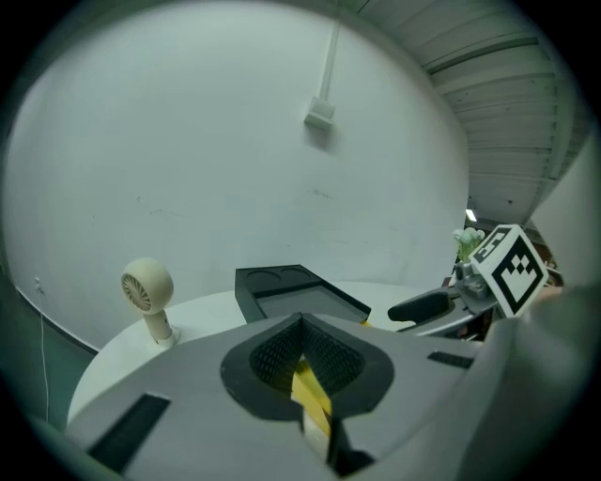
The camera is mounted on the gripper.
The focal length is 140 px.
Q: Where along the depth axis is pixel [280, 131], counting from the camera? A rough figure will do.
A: roughly 15 in
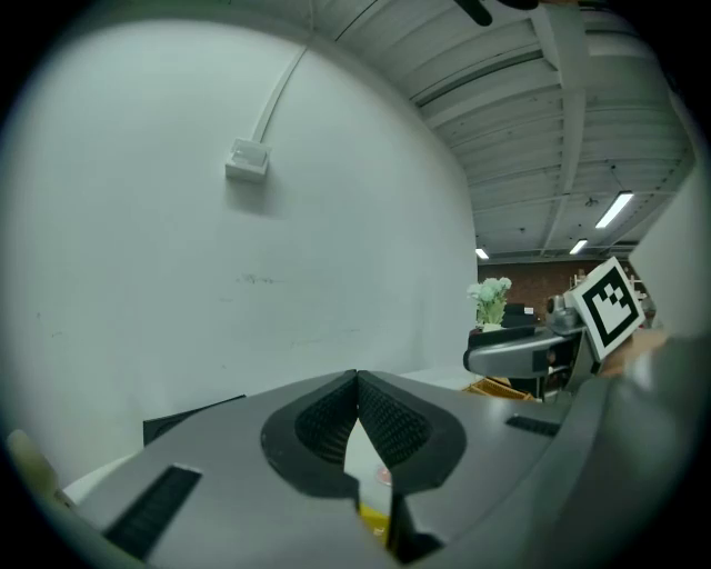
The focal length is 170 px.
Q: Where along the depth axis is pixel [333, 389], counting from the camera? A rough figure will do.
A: roughly 3 in
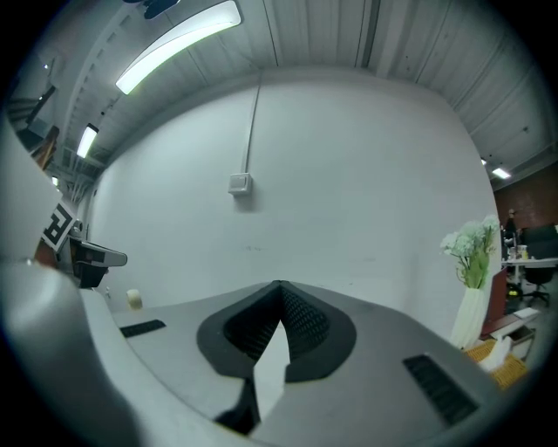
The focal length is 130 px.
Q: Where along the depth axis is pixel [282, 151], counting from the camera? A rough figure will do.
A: roughly 23 in
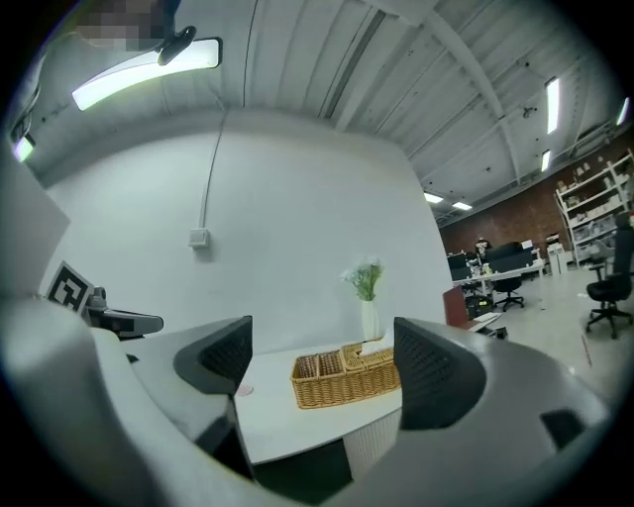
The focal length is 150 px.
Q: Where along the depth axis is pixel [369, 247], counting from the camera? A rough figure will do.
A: roughly 39 in
